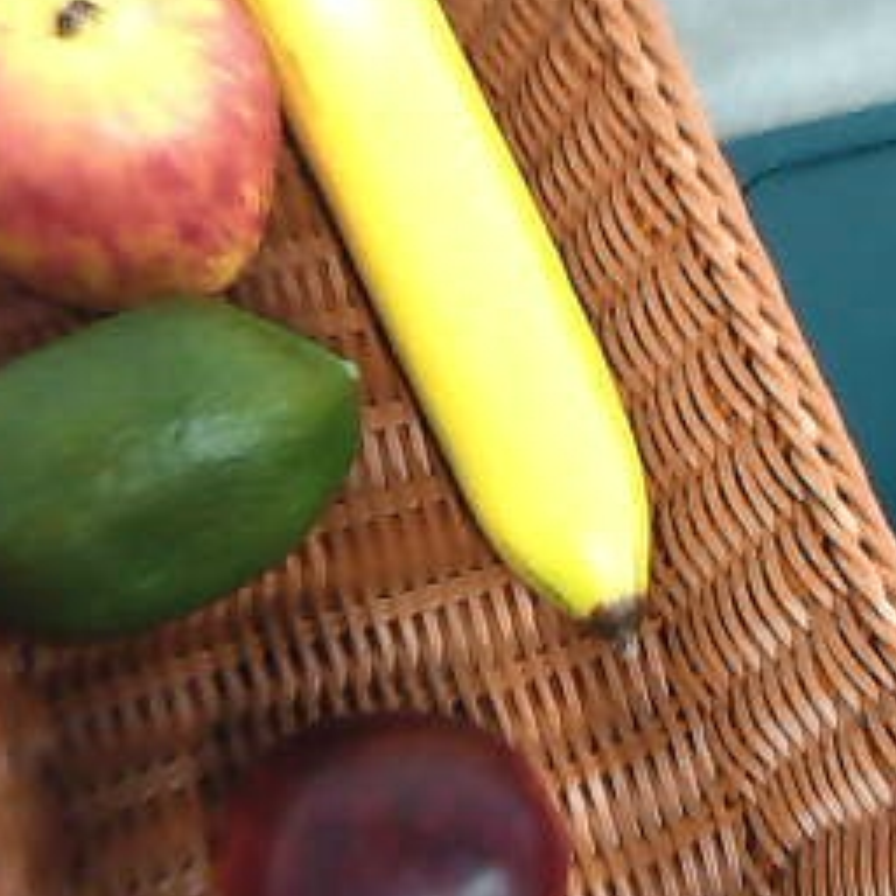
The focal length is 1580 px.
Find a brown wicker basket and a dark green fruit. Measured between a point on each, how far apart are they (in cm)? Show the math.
Brown wicker basket: pixel (866, 824), depth: about 30.9 cm
Dark green fruit: pixel (134, 463), depth: about 28.2 cm
Offset in the image plane: about 14.9 cm
Depth offset = 30.9 - 28.2 = 2.7 cm
Total distance = sqrt(offset in the image plane^2 + depth offset^2) = sqrt(14.9^2 + 2.7^2) = 15.1 cm
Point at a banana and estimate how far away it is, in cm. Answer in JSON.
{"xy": [414, 159], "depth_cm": 31.8}
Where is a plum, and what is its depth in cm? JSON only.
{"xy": [393, 880], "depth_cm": 26.1}
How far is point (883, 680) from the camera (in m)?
0.301
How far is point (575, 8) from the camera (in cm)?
33.8
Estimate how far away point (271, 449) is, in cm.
29.4
